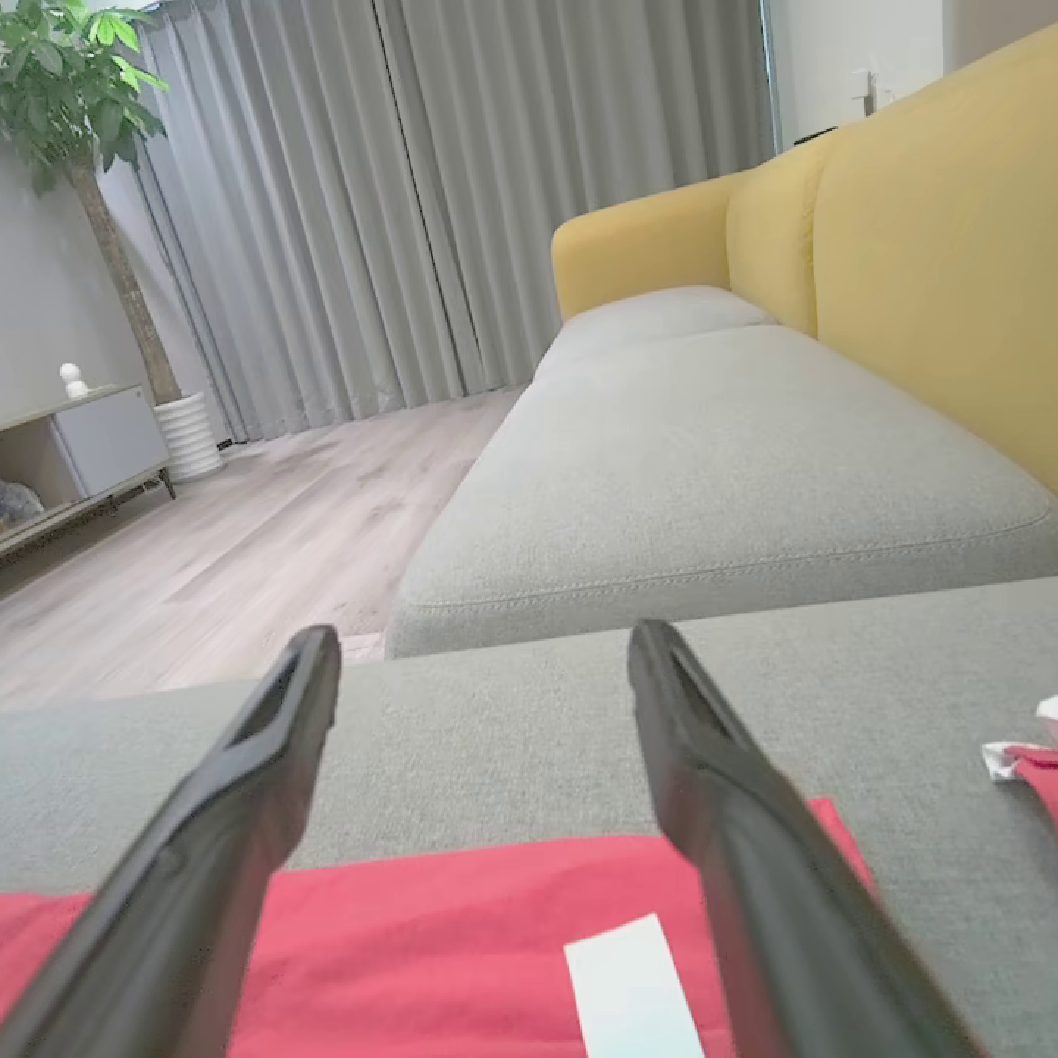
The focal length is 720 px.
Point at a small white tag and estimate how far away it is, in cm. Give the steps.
Position in the image: (626, 986)
Edge pixels: (580, 1017), (681, 984)
Size in pixels = √((681 − 580)² + (1017 − 984)²) = 106 px
Actual size ≈ 2.8 cm
Depth = focal length × actual size ÷ size in pixels = 720 × 2.8 ÷ 106 = 19.0 cm
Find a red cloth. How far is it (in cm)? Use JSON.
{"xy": [410, 945], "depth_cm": 21.7}
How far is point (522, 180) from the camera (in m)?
3.252
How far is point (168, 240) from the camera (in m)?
3.649
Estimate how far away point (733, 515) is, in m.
0.577
